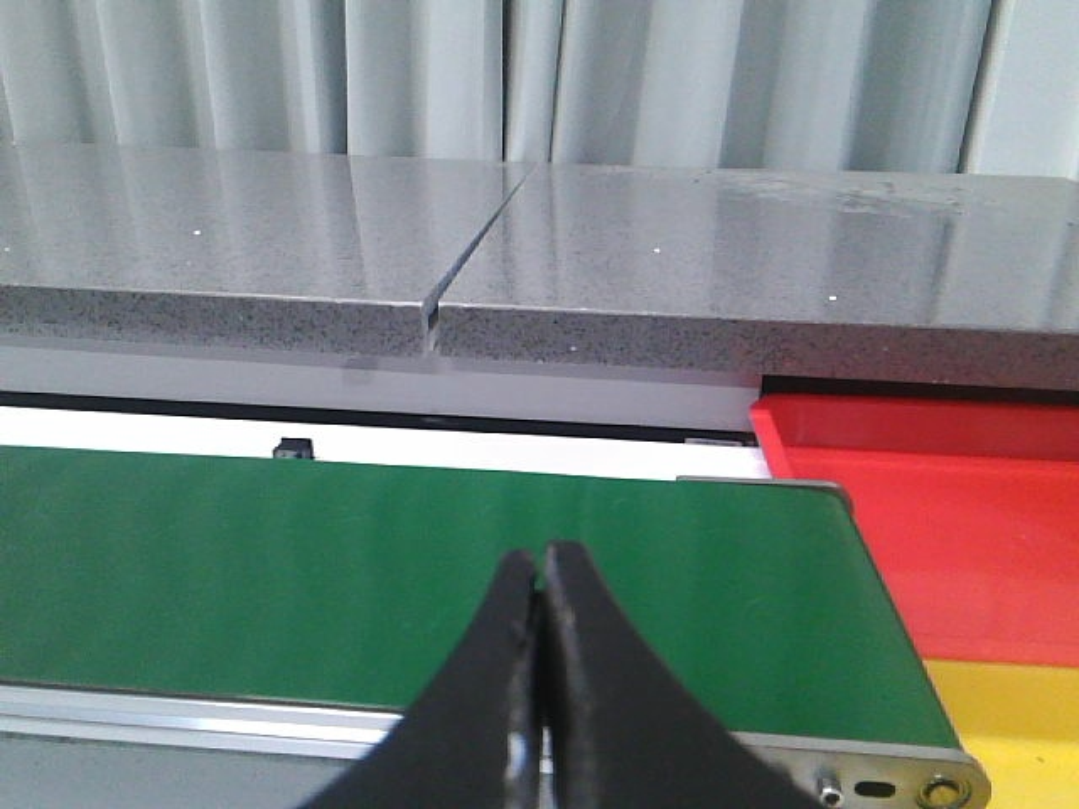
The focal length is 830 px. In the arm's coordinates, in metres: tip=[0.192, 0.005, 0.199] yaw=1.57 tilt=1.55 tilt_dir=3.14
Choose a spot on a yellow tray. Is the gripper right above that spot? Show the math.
Yellow tray: pixel (1029, 727)
Spot straight below the gripper: below the picture
Error right in the picture ≈ 0.194 m
Error up in the picture ≈ 0.164 m
Picture right, in the arm's axes = (cos(yaw), sin(yaw)) = (cos(1.57), sin(1.57)) = (0.001, 1.000)
Picture up, in the arm's axes = (-sin(yaw), cos(yaw)) = (-1.000, 0.001)
Move = error right * picture right + error up * picture up = 0.194 * (0.001, 1.000) + 0.164 * (-1.000, 0.001) = (-0.164, 0.194) m
Target = tip + move = (0.192, 0.005) + (-0.164, 0.194) = (0.028, 0.199) m
Distance to move = sqrt((-0.164)^2 + 0.194^2) = 0.254 m
Lined up (within 0.02 m)? 0.254 >= 0.02, so no
